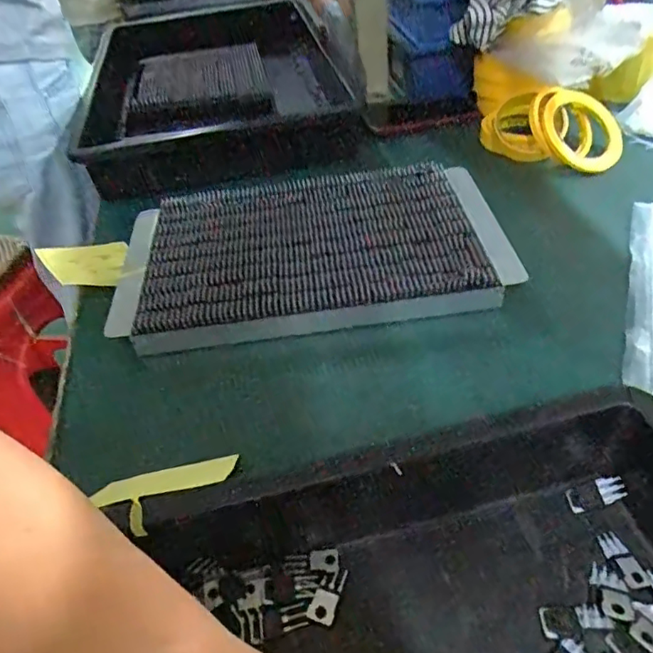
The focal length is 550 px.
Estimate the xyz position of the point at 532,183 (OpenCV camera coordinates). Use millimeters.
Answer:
(258, -179, 692)

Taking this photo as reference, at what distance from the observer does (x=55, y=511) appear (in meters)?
0.246

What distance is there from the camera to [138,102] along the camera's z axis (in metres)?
0.950

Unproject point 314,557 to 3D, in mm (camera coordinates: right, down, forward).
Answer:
(-8, 142, 340)

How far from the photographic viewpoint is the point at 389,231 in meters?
0.566

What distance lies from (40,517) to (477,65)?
80.3 centimetres

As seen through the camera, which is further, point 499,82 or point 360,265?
point 499,82

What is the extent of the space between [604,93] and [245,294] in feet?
2.103

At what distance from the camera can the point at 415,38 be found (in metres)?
0.875

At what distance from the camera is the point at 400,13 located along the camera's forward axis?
2.941 feet

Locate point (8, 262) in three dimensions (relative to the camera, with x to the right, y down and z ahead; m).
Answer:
(-0.613, -0.123, 1.068)

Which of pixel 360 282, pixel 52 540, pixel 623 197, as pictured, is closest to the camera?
pixel 52 540

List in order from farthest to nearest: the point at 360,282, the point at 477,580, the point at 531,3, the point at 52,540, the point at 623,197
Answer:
the point at 531,3 → the point at 623,197 → the point at 360,282 → the point at 477,580 → the point at 52,540

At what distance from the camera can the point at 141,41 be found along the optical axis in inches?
37.94

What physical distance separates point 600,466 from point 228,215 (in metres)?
0.430

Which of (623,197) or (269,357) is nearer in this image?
(269,357)

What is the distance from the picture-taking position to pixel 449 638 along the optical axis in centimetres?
30.6

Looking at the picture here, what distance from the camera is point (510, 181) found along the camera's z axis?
0.709 meters

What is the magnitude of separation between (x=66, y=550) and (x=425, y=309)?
1.133ft

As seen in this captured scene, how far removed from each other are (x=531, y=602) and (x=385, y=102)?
2.665 feet

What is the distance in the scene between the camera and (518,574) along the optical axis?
325mm

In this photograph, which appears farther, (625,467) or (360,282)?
(360,282)

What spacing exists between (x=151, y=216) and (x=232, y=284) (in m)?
0.181
